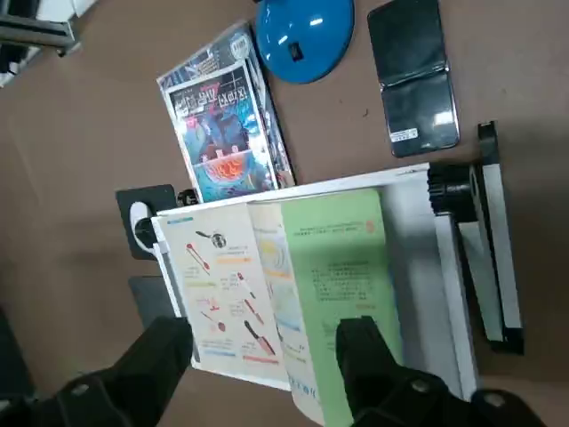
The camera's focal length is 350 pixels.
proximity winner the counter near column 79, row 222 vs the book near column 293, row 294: the book
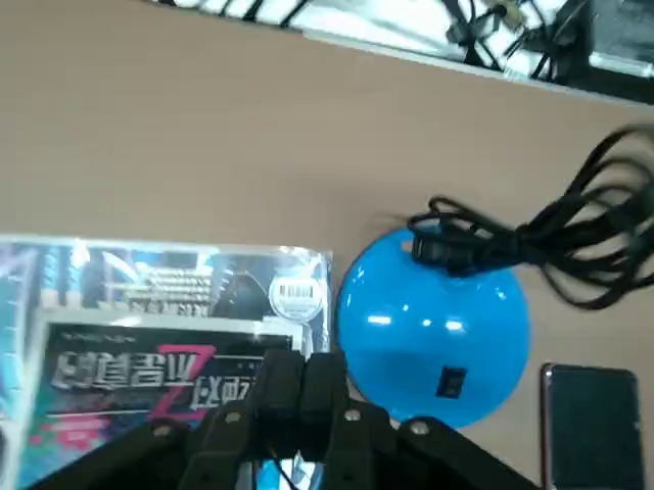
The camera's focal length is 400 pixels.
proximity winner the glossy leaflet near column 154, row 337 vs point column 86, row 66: the glossy leaflet near column 154, row 337
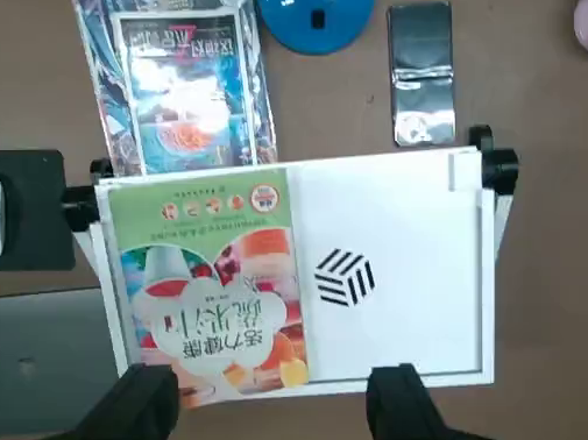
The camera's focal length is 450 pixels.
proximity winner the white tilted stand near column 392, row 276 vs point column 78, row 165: the white tilted stand near column 392, row 276
